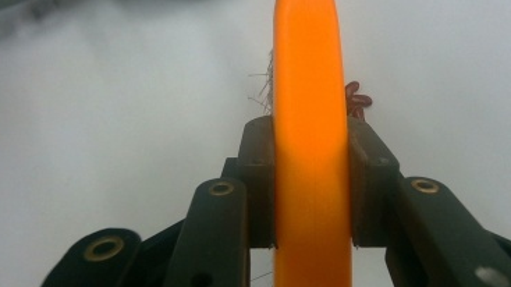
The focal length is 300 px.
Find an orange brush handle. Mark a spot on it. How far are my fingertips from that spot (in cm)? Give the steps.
Where the fingertips would meet: at (305, 168), depth ≈ 11.2 cm
Orange brush handle: at (312, 254), depth ≈ 7.8 cm
Ahead = object depth - fingertip depth = 7.8 - 11.2 = -3.4 cm
Right of the fingertips ≈ -0.1 cm
Down from the fingertips ≈ 2.0 cm
Straight-line distance = √(ahead² + right² + down²) = √((-3.4)² + (-0.1)² + 2.0²) = 3.9 cm
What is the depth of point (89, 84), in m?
0.239
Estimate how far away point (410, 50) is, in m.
0.226
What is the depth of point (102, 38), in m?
0.255
